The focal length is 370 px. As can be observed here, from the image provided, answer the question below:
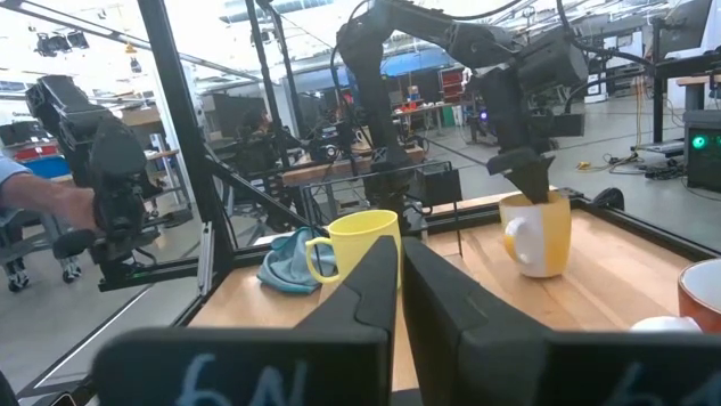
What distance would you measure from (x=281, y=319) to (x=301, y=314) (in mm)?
28

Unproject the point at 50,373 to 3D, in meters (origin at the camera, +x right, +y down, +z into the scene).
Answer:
(-1.657, 0.912, 1.965)

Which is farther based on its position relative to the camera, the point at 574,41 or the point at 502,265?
the point at 502,265

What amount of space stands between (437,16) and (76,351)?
2622 millimetres

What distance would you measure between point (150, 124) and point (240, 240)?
3988 millimetres

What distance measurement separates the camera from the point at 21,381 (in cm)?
193.3

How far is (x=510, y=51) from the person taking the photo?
0.509m

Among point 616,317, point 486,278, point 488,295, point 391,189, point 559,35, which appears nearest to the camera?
point 488,295

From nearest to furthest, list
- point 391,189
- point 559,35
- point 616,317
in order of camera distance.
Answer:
point 616,317 → point 559,35 → point 391,189

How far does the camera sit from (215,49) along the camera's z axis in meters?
4.147

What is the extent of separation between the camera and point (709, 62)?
8.066 ft

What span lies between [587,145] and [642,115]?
2.434 ft

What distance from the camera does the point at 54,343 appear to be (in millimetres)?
2255

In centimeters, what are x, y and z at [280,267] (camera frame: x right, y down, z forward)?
(-13.5, 10.9, 63.1)

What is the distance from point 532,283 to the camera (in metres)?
0.507

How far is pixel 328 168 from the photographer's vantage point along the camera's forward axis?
1821 mm

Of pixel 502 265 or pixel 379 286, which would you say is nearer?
pixel 379 286

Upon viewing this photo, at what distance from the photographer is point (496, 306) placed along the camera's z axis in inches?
2.70

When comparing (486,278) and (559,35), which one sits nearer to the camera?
(559,35)

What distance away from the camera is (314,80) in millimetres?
3710

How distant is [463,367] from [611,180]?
362.3 centimetres

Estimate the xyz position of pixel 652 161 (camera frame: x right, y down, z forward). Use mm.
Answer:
(2539, -361, 3198)

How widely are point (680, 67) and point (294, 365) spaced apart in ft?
11.951
